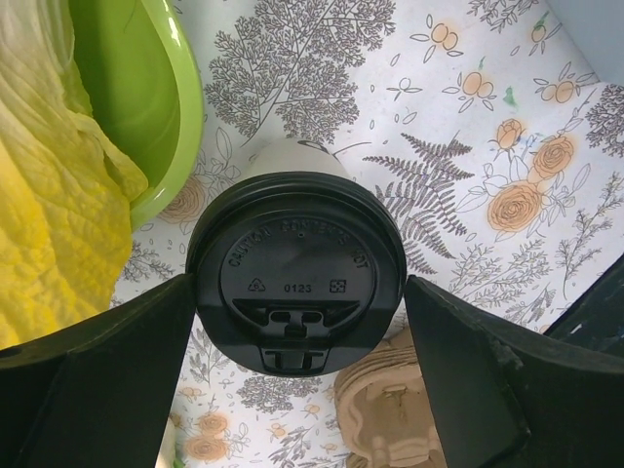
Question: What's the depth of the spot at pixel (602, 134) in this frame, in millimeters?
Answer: It's about 251 mm away.

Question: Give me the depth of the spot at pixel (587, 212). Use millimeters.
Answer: Roughly 281 mm.

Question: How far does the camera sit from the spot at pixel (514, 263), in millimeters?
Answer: The depth is 300 mm.

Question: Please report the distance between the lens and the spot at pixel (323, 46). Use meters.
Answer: It's about 0.212 m away.

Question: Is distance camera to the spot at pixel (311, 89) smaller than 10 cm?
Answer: no

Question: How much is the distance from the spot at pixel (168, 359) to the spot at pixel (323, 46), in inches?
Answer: Around 7.1 in, point to point.

